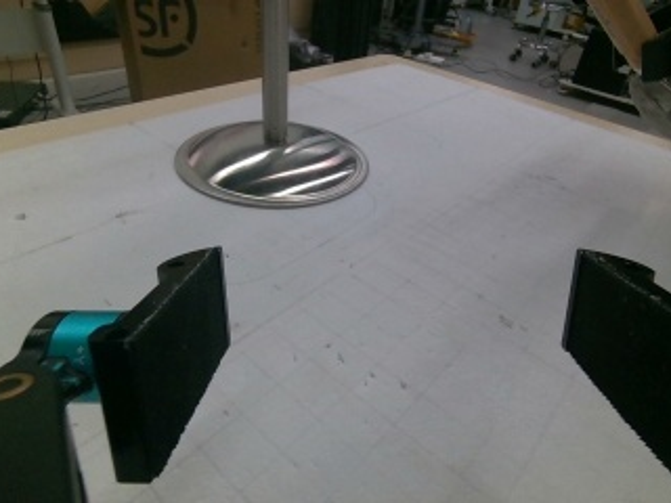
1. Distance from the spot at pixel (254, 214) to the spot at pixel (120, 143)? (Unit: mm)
roughly 152 mm
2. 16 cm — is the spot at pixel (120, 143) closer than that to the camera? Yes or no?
no
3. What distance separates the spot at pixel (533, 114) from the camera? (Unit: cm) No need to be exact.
I'd say 57 cm.
